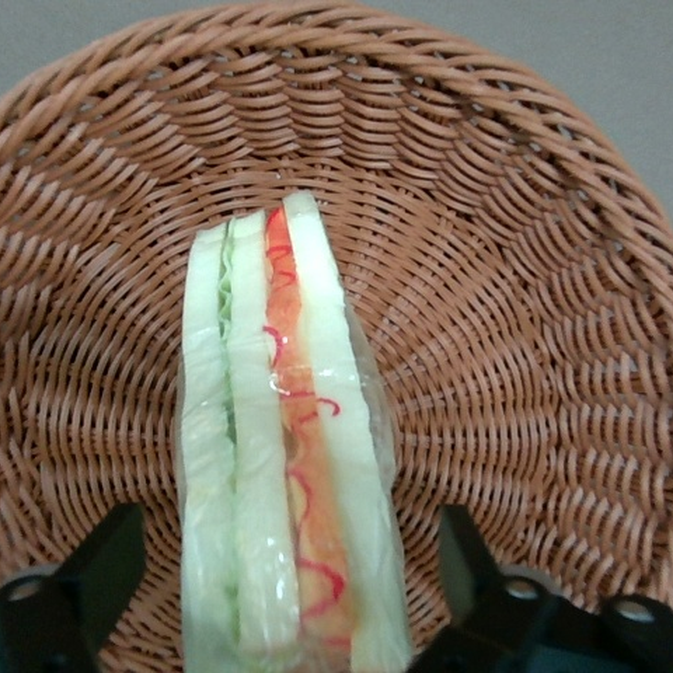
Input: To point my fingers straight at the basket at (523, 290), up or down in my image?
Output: Up
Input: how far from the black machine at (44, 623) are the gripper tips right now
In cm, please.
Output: 7.8 centimetres
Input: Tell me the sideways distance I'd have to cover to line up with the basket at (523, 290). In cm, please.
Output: Right 8.9 centimetres
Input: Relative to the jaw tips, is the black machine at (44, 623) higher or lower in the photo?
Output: Lower
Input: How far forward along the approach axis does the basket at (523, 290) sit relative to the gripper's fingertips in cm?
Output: 6.8 centimetres
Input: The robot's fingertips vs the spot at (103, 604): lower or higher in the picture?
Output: Higher
